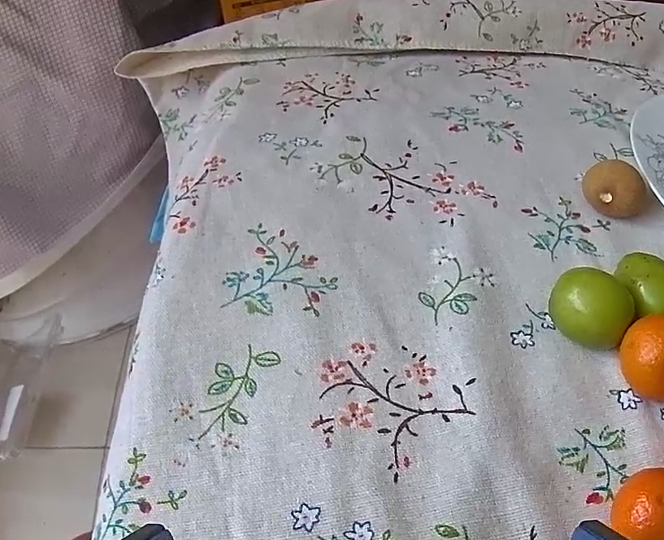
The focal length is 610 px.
Q: Is the spot at pixel x=275, y=188 nearer the camera than the spot at pixel x=469, y=378, or is it the reverse?
A: the spot at pixel x=469, y=378
Q: Give the depth of the spot at pixel x=501, y=315 relative to the camera. (in millimeters)
A: roughly 234 mm
Q: Check whether the distance from the camera to the spot at pixel x=511, y=342 is below 100 mm. Write 1 for yes and 0 for no.
A: 0
Q: Find the distance between the spot at pixel x=648, y=176 and the camera. (in millimeters)
A: roughly 265 mm
Q: Find the depth of the spot at pixel x=218, y=517. (in millimeters)
A: roughly 185 mm
